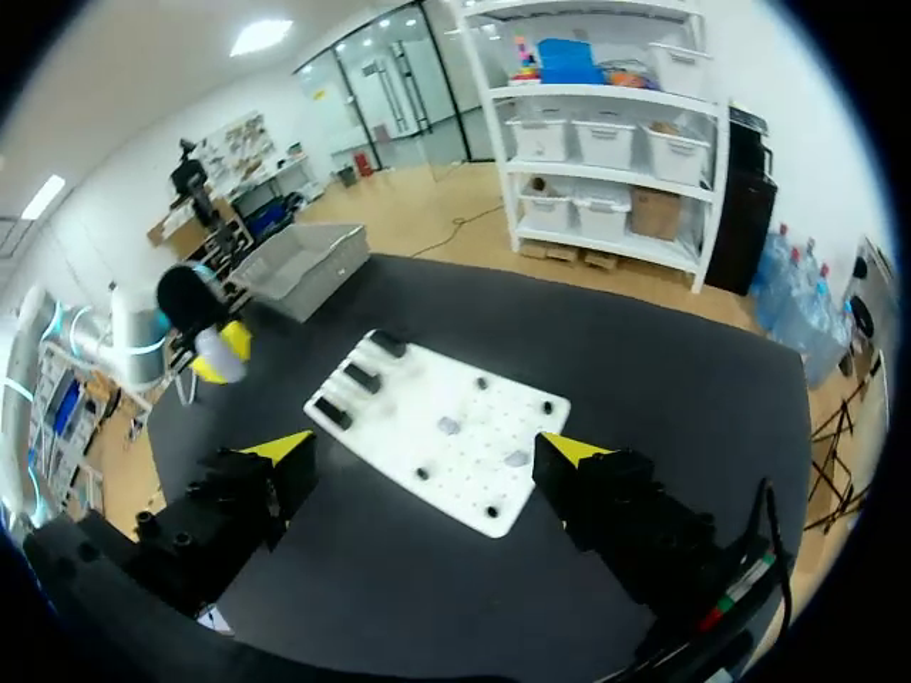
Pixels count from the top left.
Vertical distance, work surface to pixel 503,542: 0.0in
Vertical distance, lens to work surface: 11.6in
